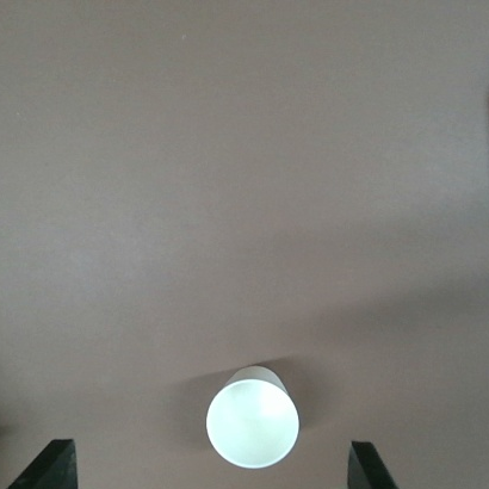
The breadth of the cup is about 7.7 centimeters.
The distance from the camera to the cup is 38.5 centimeters.
